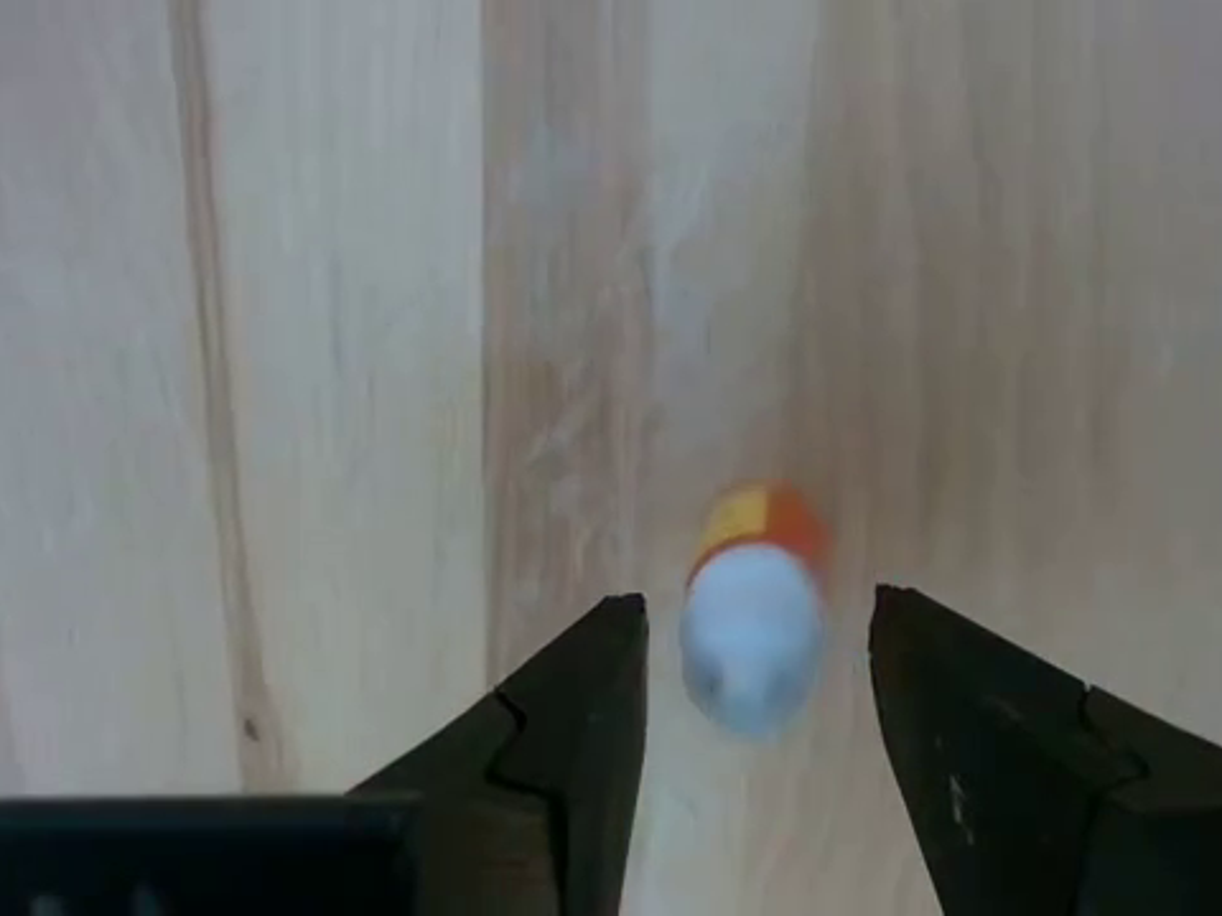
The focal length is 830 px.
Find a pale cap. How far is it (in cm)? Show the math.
Pixel: (752, 624)
Opposite edges: (751, 545), (751, 736)
Apparent span = 736 - 545 = 191 px
Actual span ≈ 2.2 cm
Depth = focal length × actual span / apparent span = 830 × 2.2 / 191 = 9.6 cm
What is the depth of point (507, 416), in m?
0.127
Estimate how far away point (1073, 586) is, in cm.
12.4
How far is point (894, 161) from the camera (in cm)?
11.1
